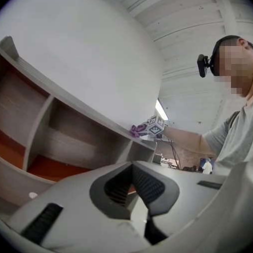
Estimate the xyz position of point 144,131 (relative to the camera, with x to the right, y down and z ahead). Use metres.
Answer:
(0.108, 0.029, 0.452)

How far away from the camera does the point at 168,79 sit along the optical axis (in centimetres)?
152.4

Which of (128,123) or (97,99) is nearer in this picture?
(97,99)

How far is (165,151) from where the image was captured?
5294 mm

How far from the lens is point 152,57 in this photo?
2.473 ft

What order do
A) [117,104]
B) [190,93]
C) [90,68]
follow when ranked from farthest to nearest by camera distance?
[190,93] → [117,104] → [90,68]

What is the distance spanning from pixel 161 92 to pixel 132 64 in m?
1.87

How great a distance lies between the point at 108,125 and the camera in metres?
0.25

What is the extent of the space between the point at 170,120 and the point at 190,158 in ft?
11.16

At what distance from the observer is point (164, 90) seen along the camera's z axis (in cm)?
189.6

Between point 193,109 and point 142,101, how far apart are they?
2529 millimetres

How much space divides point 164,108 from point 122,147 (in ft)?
9.33

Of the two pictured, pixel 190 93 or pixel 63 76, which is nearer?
pixel 63 76

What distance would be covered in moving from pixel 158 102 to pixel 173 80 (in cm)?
67.5

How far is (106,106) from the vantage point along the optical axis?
39.6 cm

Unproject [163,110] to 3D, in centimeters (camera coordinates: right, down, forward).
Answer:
(105.9, -46.6, 202.6)

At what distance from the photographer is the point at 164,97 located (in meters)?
2.13

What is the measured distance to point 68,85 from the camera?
25.5cm

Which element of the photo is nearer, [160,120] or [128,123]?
[160,120]

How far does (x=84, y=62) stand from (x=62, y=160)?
18.69 inches

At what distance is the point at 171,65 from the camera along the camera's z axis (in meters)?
1.16

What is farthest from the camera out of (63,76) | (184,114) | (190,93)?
(184,114)

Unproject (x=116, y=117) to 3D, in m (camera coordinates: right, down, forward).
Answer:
(-0.061, -0.055, 0.445)
